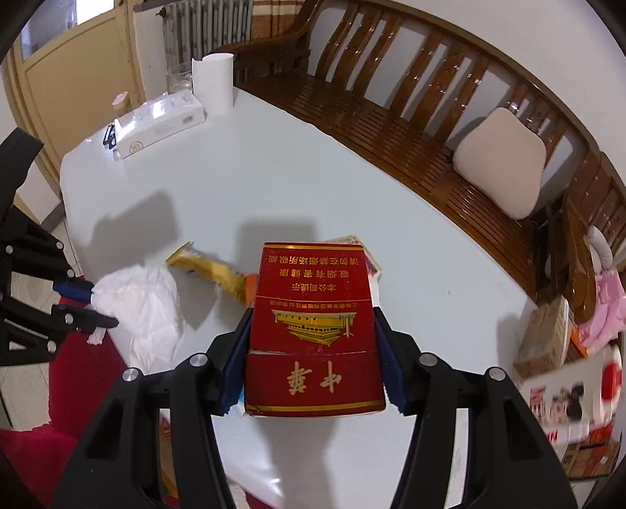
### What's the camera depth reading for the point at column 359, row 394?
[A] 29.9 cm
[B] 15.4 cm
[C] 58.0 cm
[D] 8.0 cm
[D]

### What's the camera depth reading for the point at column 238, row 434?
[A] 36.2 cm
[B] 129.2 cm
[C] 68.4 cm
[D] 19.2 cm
[D]

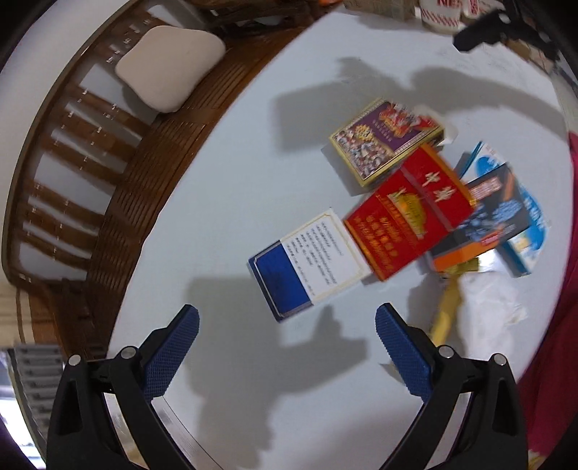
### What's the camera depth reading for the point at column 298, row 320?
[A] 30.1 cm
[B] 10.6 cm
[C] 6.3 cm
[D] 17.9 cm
[D]

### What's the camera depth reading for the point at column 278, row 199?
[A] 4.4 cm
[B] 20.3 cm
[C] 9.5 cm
[B]

